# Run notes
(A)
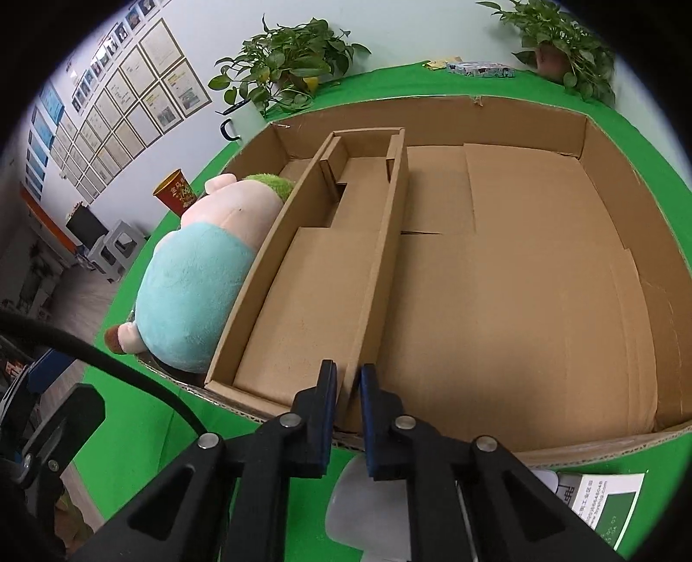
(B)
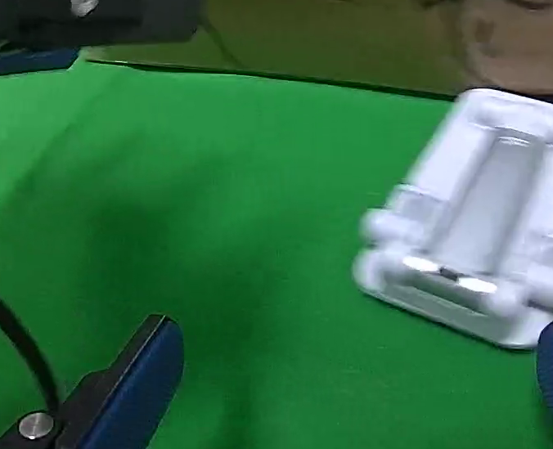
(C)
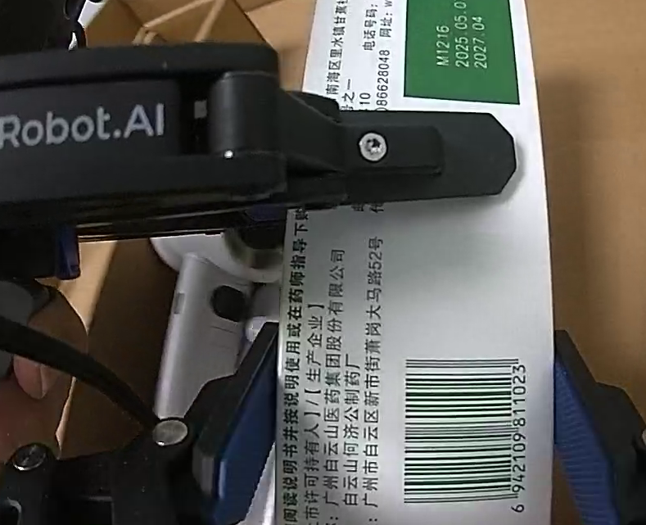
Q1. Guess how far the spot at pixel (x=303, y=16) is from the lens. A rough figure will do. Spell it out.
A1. three hundred twenty-two millimetres

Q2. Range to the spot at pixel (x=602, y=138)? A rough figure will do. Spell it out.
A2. one hundred sixty-nine millimetres

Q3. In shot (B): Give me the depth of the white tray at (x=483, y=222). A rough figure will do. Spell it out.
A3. one hundred thirty-six millimetres

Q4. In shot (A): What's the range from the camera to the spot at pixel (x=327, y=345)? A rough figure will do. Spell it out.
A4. one hundred forty-nine millimetres

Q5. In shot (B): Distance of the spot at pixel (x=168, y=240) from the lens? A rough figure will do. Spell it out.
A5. one hundred ninety-eight millimetres

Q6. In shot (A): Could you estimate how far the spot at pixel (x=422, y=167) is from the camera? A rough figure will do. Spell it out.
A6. two hundred seventy-eight millimetres

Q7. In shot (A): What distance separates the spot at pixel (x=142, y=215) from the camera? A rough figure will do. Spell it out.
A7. one thousand eight hundred two millimetres

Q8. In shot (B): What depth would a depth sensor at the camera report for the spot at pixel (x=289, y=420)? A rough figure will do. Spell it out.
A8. one hundred forty-one millimetres

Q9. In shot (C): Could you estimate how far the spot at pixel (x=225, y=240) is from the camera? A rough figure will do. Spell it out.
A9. one hundred eighty-seven millimetres

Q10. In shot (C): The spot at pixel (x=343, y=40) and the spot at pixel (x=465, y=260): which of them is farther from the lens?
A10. the spot at pixel (x=343, y=40)

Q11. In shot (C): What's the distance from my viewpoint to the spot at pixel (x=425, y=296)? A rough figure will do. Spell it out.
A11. one hundred eleven millimetres

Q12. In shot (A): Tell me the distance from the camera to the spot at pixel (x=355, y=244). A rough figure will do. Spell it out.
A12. one hundred eighty-four millimetres

